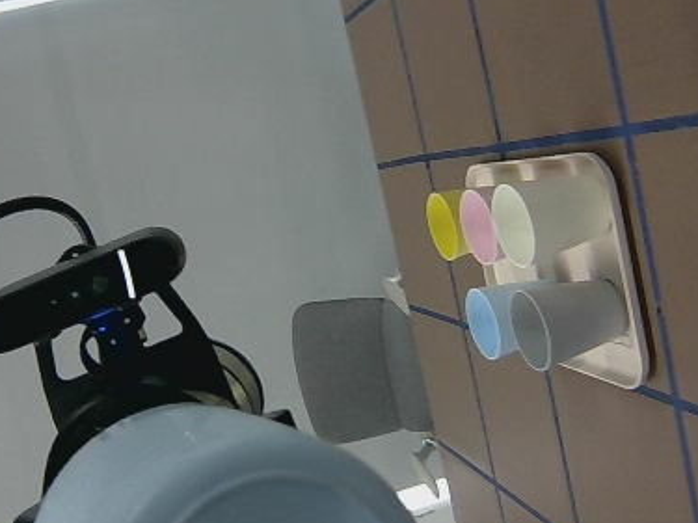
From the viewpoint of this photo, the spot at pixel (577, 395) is 0.94 m away.
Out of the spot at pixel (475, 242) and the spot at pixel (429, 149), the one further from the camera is the spot at pixel (429, 149).
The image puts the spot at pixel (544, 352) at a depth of 0.81 m.
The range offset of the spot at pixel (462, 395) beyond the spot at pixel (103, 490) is 1.16 m.
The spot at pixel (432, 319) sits 1.36 m from the camera.
